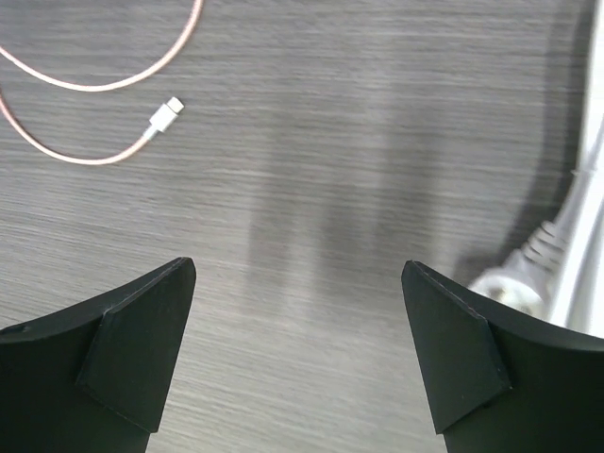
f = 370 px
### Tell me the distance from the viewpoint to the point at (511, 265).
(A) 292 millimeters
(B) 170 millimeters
(B) 170 millimeters

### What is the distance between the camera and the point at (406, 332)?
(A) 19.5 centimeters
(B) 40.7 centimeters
(A) 19.5 centimeters

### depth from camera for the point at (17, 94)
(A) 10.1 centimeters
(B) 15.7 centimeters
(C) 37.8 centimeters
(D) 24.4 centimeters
(D) 24.4 centimeters

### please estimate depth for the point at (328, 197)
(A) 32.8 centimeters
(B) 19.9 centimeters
(B) 19.9 centimeters

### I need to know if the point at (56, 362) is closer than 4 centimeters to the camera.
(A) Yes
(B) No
(B) No

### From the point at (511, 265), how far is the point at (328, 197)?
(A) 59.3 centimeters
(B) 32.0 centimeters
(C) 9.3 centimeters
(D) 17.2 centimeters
(C) 9.3 centimeters

